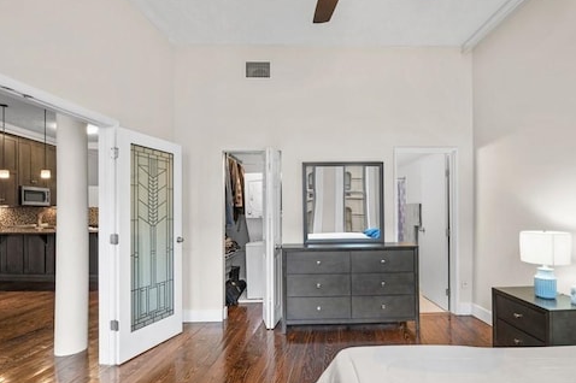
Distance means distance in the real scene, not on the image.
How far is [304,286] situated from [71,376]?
211 cm

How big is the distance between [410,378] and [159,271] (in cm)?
293

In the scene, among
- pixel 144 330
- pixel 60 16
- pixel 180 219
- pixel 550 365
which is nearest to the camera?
pixel 550 365

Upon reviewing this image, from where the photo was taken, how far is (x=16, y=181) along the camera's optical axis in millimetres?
6784

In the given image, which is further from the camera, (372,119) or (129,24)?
(372,119)

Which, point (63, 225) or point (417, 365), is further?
point (63, 225)

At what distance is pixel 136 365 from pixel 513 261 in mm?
3574

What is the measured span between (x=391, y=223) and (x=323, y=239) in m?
0.84

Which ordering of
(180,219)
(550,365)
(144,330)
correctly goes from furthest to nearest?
(180,219), (144,330), (550,365)

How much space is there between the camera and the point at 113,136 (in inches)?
122

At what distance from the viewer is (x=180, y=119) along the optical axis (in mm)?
4294

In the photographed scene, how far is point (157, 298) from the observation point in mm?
3517

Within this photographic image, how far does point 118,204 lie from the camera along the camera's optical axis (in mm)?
3071

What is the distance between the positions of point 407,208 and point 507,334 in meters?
2.76

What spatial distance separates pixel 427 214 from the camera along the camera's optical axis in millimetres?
4628

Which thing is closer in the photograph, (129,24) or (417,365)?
(417,365)

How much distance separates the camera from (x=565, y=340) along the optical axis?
2.13 metres

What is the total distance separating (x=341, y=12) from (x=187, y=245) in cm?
303

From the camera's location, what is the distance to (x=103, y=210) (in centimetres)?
306

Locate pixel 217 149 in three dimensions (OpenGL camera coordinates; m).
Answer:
(-0.83, 0.48, -4.26)

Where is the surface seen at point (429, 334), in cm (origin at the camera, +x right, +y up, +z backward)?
(146, -148, -351)

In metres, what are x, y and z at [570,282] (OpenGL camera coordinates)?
(2.19, -0.70, -2.60)

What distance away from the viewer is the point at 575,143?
2.62 m
